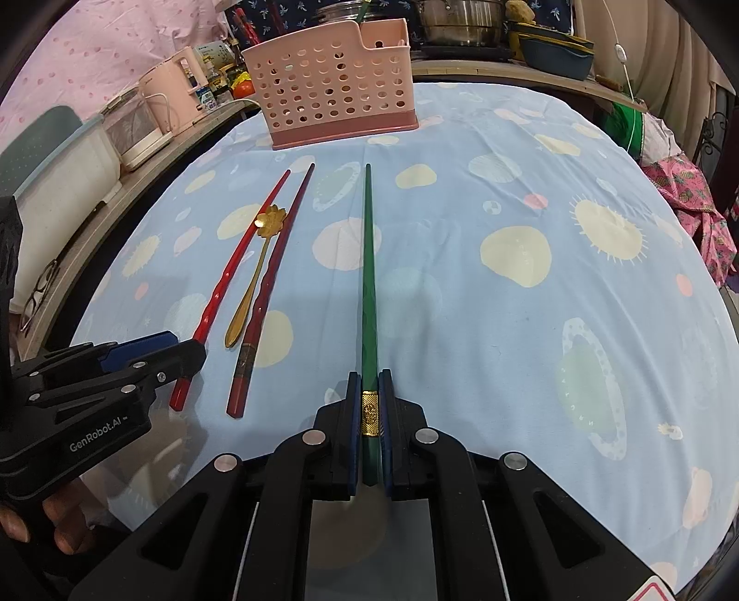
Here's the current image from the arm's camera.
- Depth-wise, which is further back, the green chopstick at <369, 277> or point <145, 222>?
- Point <145, 222> is more distant.
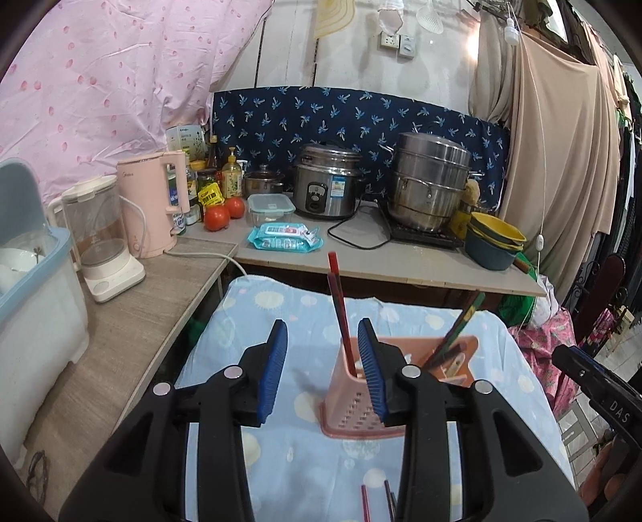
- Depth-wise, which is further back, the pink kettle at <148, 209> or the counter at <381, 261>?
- The counter is more distant.
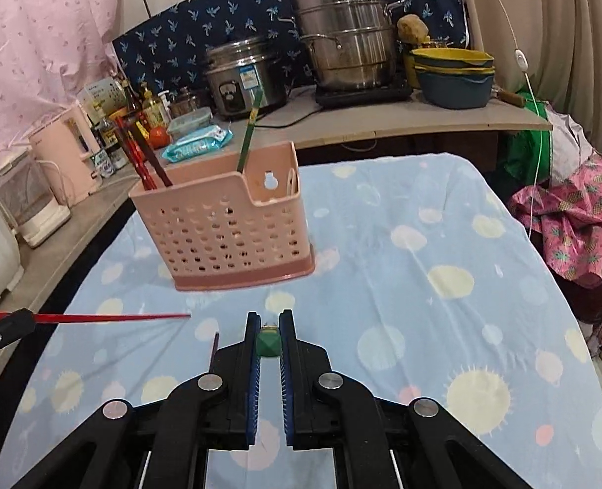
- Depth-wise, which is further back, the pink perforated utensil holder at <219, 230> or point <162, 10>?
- Point <162, 10> is more distant.
